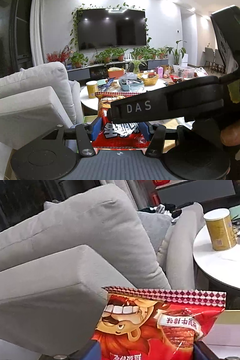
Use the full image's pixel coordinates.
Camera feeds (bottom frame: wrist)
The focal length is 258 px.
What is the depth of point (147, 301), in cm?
15.4
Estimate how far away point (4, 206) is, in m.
1.251
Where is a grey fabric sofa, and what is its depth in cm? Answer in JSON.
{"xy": [60, 269], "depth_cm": 39.1}
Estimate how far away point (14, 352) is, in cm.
107.5
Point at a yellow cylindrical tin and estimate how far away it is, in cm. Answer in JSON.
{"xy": [219, 230], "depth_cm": 73.9}
